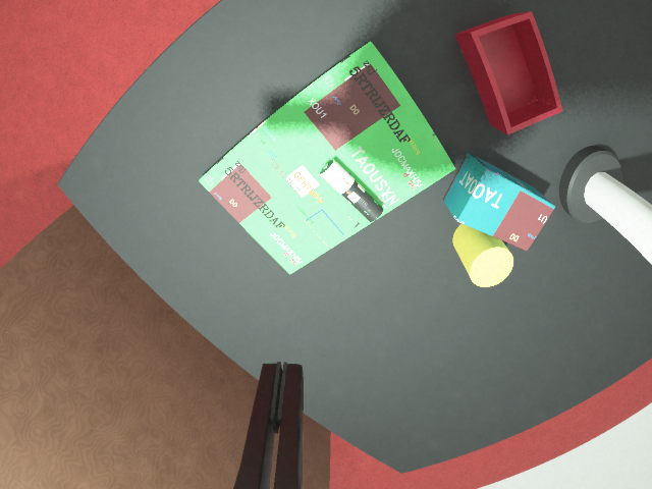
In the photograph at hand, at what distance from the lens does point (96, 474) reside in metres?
0.35

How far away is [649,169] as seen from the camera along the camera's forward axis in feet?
0.92

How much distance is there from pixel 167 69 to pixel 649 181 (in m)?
0.58

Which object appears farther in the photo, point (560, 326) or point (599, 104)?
point (560, 326)

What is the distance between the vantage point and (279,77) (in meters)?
0.26

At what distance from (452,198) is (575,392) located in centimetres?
60.4

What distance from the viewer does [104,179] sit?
0.32 metres

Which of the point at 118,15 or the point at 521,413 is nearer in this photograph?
the point at 521,413

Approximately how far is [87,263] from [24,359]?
0.24m

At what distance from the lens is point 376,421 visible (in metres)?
0.55

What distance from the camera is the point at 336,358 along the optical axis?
0.45 metres

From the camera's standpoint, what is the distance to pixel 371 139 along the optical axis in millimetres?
280

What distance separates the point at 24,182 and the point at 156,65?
1574 mm

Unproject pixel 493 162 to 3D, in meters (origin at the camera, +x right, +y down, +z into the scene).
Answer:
(0.166, -0.081, 0.297)

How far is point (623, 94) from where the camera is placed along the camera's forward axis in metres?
0.24

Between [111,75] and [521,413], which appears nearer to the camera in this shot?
[521,413]

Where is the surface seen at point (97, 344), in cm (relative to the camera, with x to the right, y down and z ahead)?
(-40.8, 17.9, 48.5)
